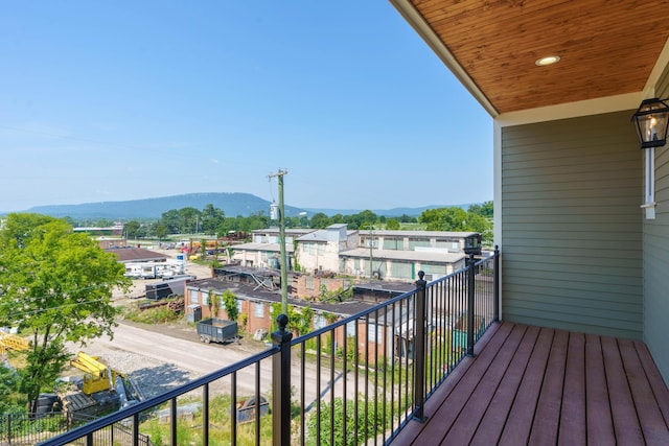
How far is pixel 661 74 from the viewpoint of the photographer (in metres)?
2.62

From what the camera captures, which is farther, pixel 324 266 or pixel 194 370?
pixel 324 266

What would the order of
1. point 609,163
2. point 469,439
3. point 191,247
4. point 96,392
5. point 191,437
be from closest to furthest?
point 469,439 < point 609,163 < point 191,437 < point 96,392 < point 191,247

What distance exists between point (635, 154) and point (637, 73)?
92 centimetres

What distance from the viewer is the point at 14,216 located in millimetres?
12680

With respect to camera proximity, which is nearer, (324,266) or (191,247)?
(324,266)

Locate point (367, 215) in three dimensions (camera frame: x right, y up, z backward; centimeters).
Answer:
(118, 26, -1177)

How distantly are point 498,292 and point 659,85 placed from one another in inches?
96.7

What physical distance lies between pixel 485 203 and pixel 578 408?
4265 mm

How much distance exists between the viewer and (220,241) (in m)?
17.2

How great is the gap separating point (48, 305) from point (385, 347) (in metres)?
13.7

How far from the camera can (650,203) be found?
9.31ft

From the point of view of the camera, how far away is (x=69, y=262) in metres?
11.4

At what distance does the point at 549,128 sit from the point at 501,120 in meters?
0.52

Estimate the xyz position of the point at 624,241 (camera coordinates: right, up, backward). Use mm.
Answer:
(3052, -198, -3463)

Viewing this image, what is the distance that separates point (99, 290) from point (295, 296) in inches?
289

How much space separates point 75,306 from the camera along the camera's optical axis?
1138 cm

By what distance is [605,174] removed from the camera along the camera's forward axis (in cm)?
354

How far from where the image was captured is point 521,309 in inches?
156

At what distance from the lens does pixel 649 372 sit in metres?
2.62

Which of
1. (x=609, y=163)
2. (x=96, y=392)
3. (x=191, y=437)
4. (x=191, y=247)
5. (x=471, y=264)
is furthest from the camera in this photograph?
(x=191, y=247)

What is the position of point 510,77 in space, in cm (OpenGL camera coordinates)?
(157, 129, -293)
